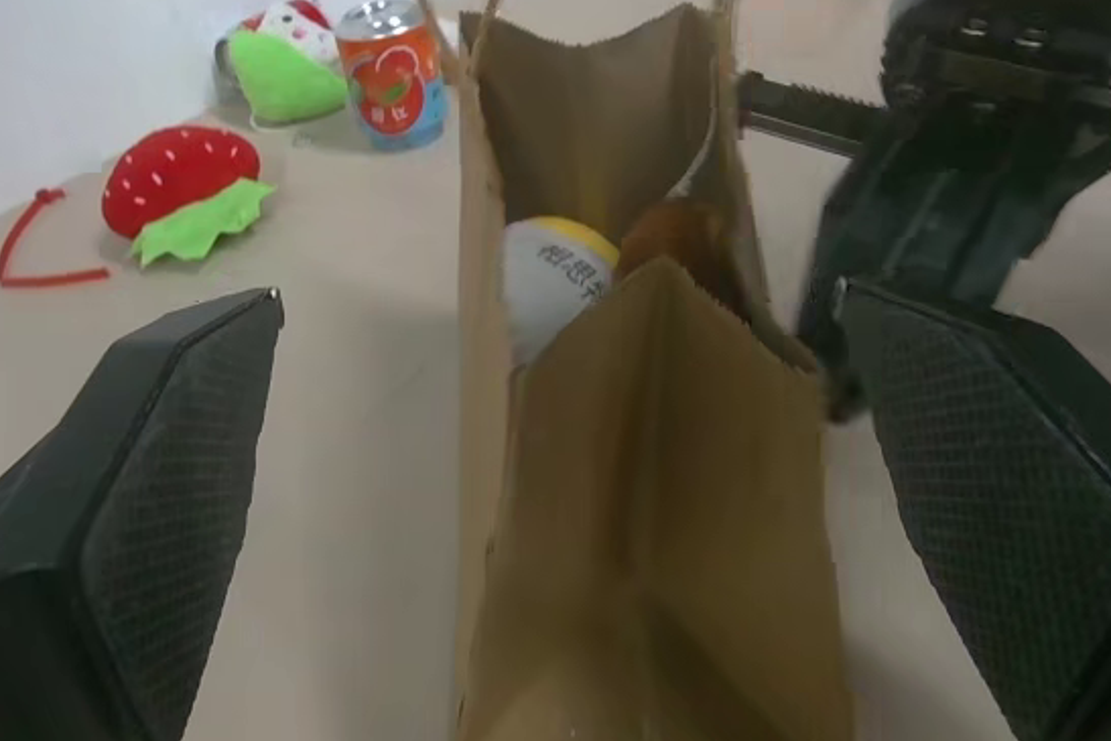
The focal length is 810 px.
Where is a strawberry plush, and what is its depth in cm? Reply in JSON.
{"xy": [181, 189], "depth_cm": 46.6}
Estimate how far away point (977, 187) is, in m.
0.147
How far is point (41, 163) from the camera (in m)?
0.569
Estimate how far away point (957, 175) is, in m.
0.149
